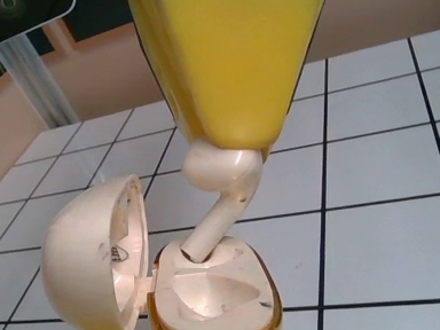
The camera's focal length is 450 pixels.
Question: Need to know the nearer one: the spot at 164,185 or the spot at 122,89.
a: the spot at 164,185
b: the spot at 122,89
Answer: a

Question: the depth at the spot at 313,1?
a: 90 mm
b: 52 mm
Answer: a

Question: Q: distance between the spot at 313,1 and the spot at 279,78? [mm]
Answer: 15 mm

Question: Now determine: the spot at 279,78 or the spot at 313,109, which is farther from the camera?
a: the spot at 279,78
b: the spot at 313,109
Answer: b

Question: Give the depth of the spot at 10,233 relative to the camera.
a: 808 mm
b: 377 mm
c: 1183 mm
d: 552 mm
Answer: d

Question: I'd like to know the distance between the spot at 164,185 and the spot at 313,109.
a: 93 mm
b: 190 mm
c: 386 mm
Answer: b

